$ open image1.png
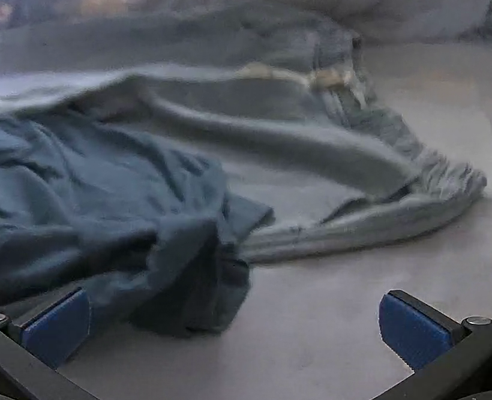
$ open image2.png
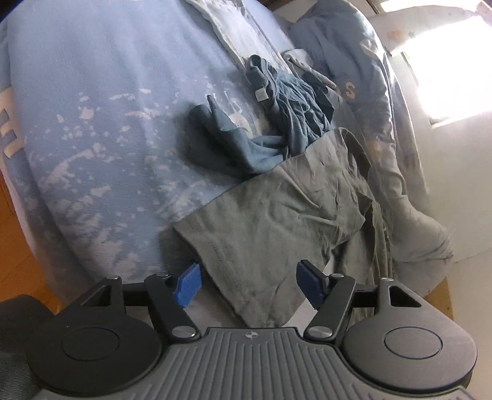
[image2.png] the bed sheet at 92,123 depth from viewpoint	0.109 meters.
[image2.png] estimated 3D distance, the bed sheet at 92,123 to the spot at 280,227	0.187 meters.
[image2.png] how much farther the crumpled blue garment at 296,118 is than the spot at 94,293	0.199 meters.
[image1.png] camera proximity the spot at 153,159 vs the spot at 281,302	The spot at 281,302.
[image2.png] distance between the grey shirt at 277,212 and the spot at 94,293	0.182 meters.
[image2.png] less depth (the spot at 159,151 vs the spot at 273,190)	The spot at 159,151.
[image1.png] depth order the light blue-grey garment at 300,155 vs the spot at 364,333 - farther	The light blue-grey garment at 300,155.
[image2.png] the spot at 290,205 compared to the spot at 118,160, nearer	The spot at 118,160.
